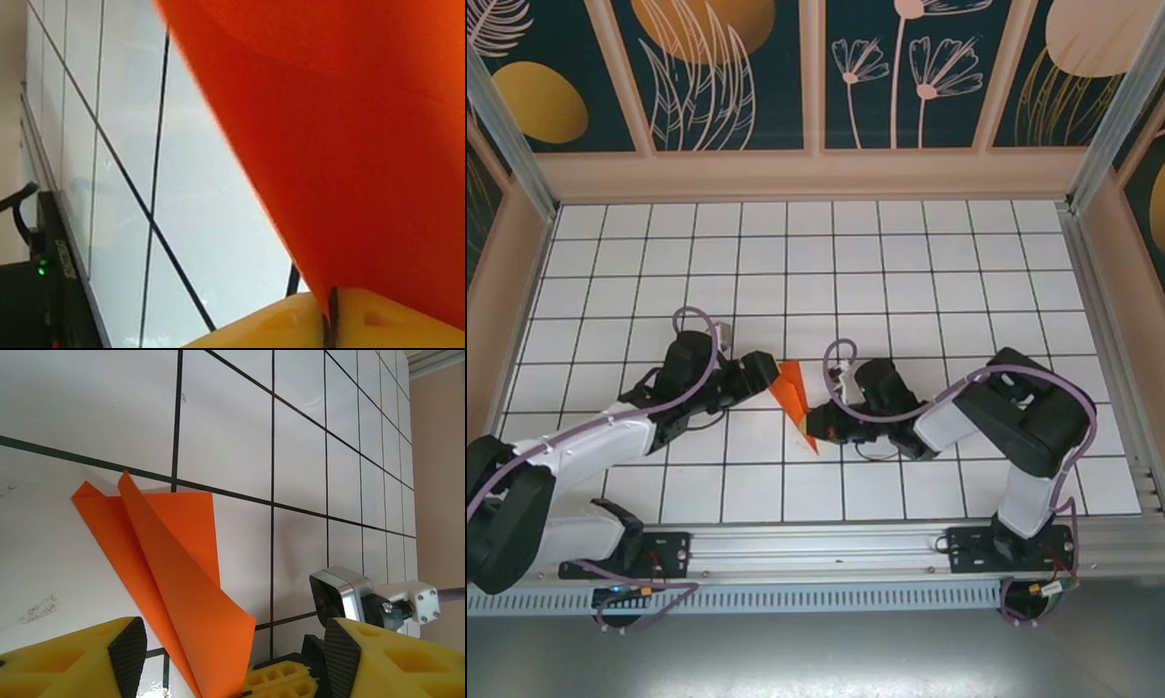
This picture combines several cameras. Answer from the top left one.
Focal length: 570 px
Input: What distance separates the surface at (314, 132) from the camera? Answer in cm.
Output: The surface at (314, 132) sits about 8.2 cm away.
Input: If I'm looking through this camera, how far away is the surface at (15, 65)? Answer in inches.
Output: Somewhere near 24.5 in.
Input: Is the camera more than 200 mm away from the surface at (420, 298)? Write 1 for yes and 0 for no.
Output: 0
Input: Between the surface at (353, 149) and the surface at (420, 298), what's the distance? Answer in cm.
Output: My estimate is 2.4 cm.
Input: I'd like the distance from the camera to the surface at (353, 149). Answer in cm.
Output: Close to 8.1 cm.
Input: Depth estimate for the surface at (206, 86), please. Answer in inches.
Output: Depth: 3.2 in.
